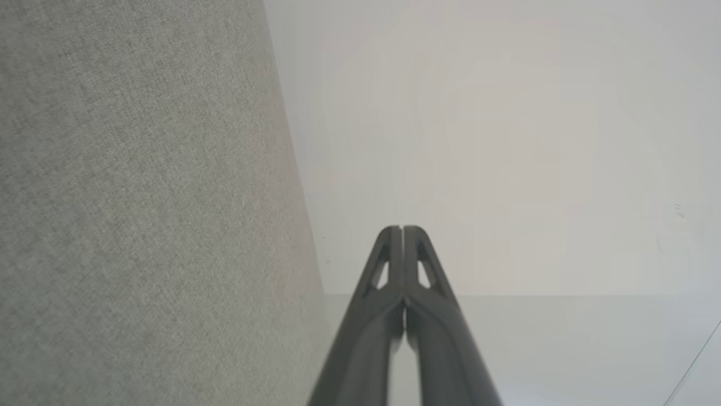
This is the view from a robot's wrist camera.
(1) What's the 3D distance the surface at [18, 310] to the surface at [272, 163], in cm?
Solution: My estimate is 22.0 centimetres.
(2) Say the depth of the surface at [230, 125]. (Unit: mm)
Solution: Maybe 279 millimetres.
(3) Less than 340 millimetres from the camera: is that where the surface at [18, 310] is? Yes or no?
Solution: yes
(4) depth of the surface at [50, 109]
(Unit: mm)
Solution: Maybe 152 millimetres.
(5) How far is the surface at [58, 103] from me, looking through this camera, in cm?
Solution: The surface at [58, 103] sits about 15.5 centimetres away.
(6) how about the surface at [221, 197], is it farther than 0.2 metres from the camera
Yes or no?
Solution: yes
